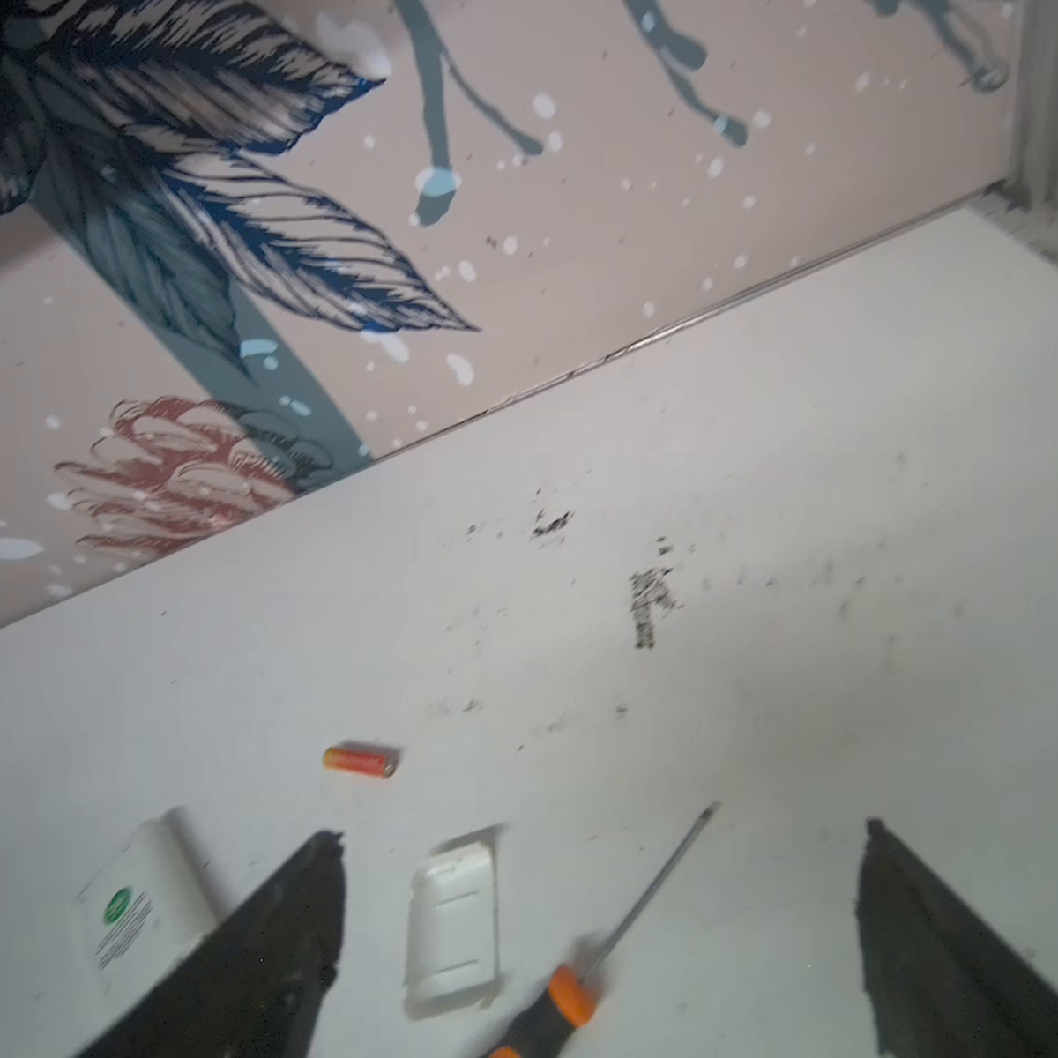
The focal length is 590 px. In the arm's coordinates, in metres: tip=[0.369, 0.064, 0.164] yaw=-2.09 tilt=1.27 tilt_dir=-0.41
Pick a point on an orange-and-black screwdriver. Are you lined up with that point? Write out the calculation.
Orange-and-black screwdriver: at (566, 993)
Spot straight below the gripper: (752, 1007)
Error right in the image ≈ -0.062 m
Error up in the image ≈ 0.005 m
Image right, in the arm's axes = (cos(yaw), sin(yaw)) = (cos(-2.09), sin(-2.09)) = (-0.496, -0.868)
Image up, in the arm's axes = (-sin(yaw), cos(yaw)) = (0.868, -0.496)
Move = error right · image right + error up · image up = -0.062 · (-0.496, -0.868) + 0.005 · (0.868, -0.496) = (0.035, 0.051) m
Goal = tip + move = (0.369, 0.064) + (0.035, 0.051) = (0.404, 0.115) m
Distance to move = √(0.035² + 0.051²) = 0.062 m
Lined up (within 0.02 m)? 0.062 ≥ 0.02, so no
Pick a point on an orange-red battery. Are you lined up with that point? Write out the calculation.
Orange-red battery: at (358, 762)
Spot straight below the gripper: (752, 1007)
Error right in the image ≈ -0.187 m
Error up in the image ≈ 0.105 m
Image right, in the arm's axes = (cos(yaw), sin(yaw)) = (cos(-2.09), sin(-2.09)) = (-0.496, -0.868)
Image up, in the arm's axes = (-sin(yaw), cos(yaw)) = (0.868, -0.496)
Move = error right · image right + error up · image up = -0.187 · (-0.496, -0.868) + 0.105 · (0.868, -0.496) = (0.184, 0.110) m
Goal = tip + move = (0.369, 0.064) + (0.184, 0.110) = (0.553, 0.174) m
Distance to move = √(0.184² + 0.110²) = 0.214 m
Lined up (within 0.02 m)? 0.214 ≥ 0.02, so no
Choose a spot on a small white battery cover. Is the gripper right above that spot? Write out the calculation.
Small white battery cover: at (454, 926)
Spot straight below the gripper: (752, 1007)
Error right in the image ≈ -0.118 m
Error up in the image ≈ 0.031 m
Image right, in the arm's axes = (cos(yaw), sin(yaw)) = (cos(-2.09), sin(-2.09)) = (-0.496, -0.868)
Image up, in the arm's axes = (-sin(yaw), cos(yaw)) = (0.868, -0.496)
Move = error right · image right + error up · image up = -0.118 · (-0.496, -0.868) + 0.031 · (0.868, -0.496) = (0.085, 0.087) m
Goal = tip + move = (0.369, 0.064) + (0.085, 0.087) = (0.454, 0.151) m
Distance to move = √(0.085² + 0.087²) = 0.122 m
Lined up (within 0.02 m)? 0.122 ≥ 0.02, so no
